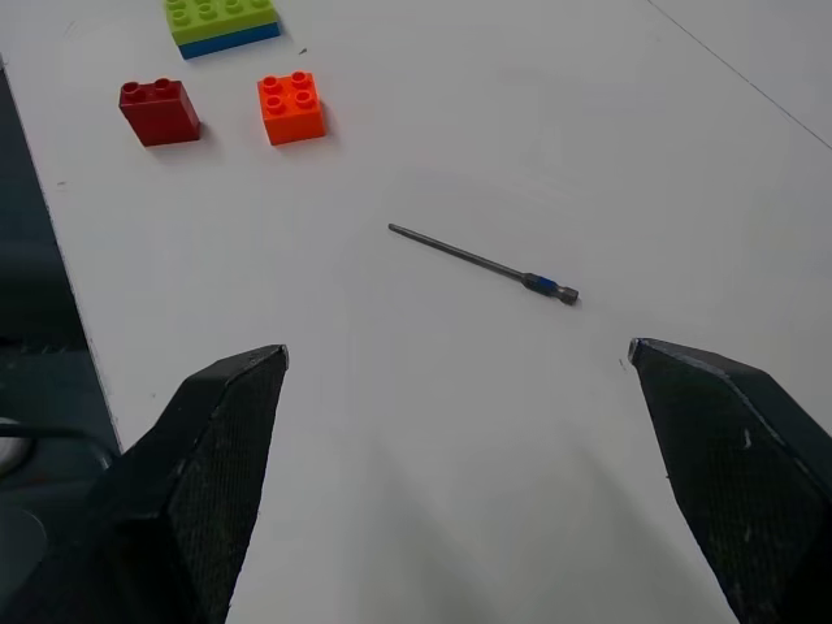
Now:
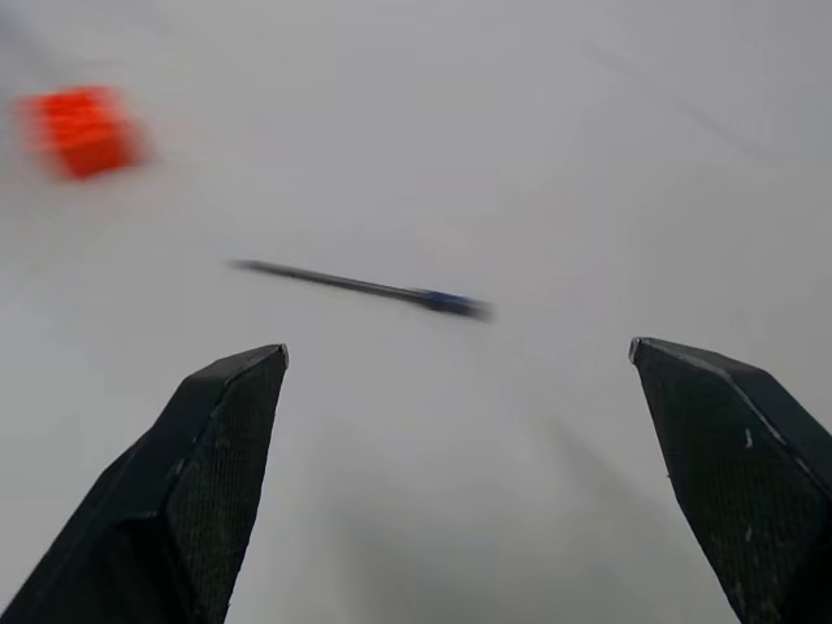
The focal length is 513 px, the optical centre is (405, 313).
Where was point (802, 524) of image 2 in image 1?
on the gripper
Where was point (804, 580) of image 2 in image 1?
on the gripper
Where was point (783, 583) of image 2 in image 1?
on the gripper
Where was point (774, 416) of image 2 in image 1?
on the gripper
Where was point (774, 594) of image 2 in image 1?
on the gripper
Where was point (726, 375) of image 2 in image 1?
on the gripper
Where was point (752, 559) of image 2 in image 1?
on the gripper
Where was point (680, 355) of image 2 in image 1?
on the gripper
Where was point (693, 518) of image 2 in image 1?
on the gripper
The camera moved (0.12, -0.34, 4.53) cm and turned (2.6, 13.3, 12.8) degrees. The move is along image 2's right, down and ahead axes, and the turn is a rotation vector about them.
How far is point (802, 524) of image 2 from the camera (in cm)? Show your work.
In image 1: it moves with the camera, so can't triangulate
Estimated depth ~ 5.8 cm
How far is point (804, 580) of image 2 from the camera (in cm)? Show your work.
In image 1: it moves with the camera, so can't triangulate
Estimated depth ~ 5.9 cm
